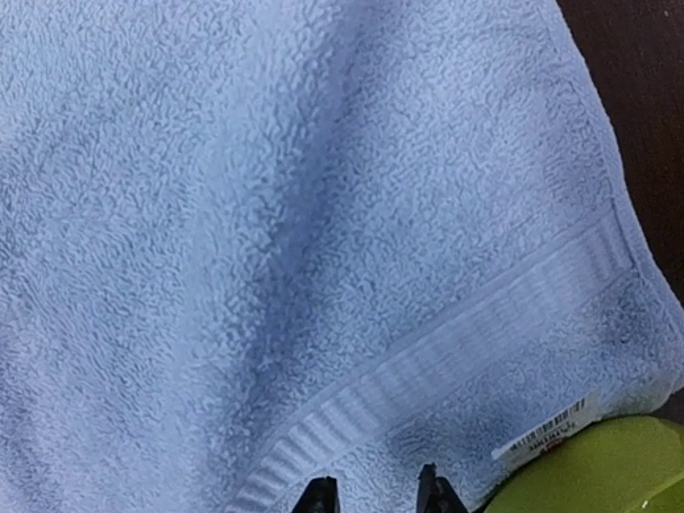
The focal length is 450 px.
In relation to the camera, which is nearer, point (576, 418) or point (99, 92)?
point (99, 92)

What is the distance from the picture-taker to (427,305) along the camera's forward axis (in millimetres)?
112

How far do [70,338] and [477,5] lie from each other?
131 mm

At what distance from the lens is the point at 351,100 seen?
0.091 m

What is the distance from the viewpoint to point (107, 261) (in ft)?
0.318

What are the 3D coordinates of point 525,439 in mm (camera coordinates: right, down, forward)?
(57, 58, 125)

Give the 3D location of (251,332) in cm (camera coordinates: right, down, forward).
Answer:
(-2.1, 1.8, 10.2)

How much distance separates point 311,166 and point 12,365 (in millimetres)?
105

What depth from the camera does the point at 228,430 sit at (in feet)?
0.361

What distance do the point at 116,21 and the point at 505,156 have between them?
96mm

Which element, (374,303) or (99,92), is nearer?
(99,92)

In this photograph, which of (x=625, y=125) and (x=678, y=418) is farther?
(x=678, y=418)

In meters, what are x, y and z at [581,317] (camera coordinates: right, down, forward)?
(0.071, 0.018, 0.118)

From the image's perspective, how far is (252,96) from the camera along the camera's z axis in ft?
0.282

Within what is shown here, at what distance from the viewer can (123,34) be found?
82 mm

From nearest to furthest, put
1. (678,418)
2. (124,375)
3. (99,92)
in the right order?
1. (99,92)
2. (124,375)
3. (678,418)

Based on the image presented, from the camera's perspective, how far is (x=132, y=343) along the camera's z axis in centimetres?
10.3

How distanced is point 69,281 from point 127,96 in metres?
0.047

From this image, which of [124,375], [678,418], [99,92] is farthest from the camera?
[678,418]

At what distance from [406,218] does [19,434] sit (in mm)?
138

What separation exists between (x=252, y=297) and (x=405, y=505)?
0.088 metres

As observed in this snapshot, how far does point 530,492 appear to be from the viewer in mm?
116

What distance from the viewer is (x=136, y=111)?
0.289ft
